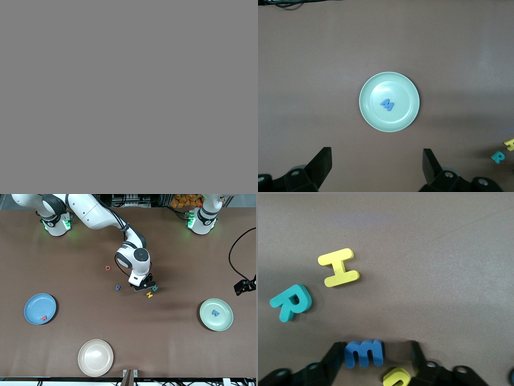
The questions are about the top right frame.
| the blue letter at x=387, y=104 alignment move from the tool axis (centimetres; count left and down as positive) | [-1.0, -0.7] |
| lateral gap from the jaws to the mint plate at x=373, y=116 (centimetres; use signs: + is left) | 3.7 |
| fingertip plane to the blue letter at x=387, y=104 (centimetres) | 36.5 |
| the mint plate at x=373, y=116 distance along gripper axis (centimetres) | 37.1 |
